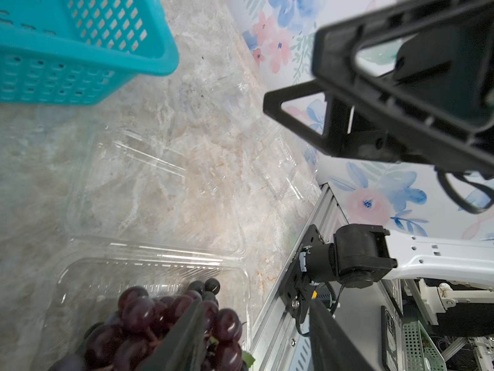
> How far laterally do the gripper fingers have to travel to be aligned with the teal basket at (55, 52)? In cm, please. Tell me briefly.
Close to 11.5 cm left.
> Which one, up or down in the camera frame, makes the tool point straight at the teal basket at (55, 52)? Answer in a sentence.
That's a move up.
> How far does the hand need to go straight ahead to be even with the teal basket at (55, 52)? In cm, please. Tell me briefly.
7.6 cm in the pointing direction.
